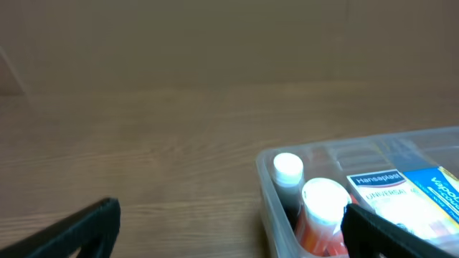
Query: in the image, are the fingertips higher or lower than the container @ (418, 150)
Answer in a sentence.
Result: The fingertips are lower in the image.
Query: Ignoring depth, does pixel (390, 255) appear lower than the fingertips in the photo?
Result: Yes.
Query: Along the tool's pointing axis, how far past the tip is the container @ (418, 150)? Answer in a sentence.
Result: Depth-wise, along the approach, the container @ (418, 150) lies in front of the fingers by 20.2 cm.
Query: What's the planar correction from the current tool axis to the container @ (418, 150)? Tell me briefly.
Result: Move 25.9 cm to the right and 9.3 cm down.
